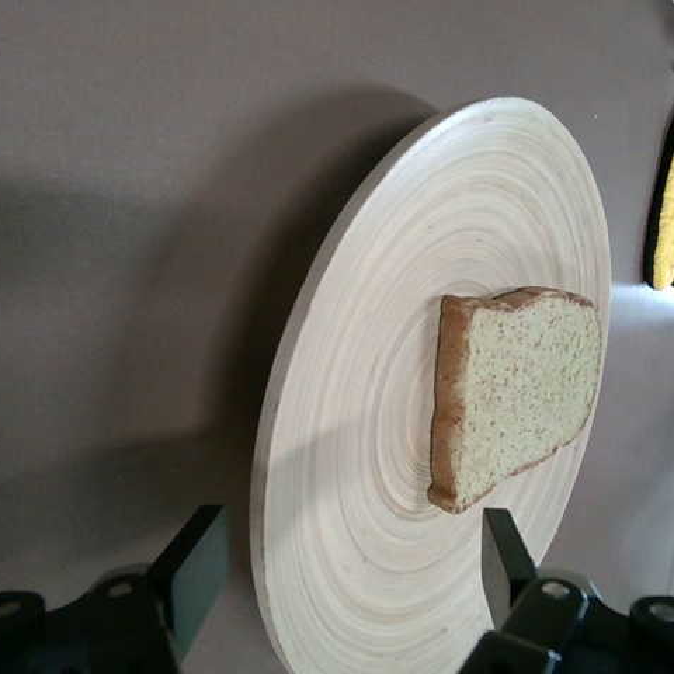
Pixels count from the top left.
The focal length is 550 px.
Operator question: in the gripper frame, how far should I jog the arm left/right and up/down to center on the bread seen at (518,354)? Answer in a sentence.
The alignment correction needed for the bread seen at (518,354) in the tool frame is 3.3 inches right and 1.7 inches up.
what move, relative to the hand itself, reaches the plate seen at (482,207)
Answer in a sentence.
Go 2.2 inches right, 4.7 inches up and 4.5 inches forward.
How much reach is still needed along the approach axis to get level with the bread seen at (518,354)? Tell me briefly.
Roughly 5.8 inches.
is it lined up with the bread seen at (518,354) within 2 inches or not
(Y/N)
N
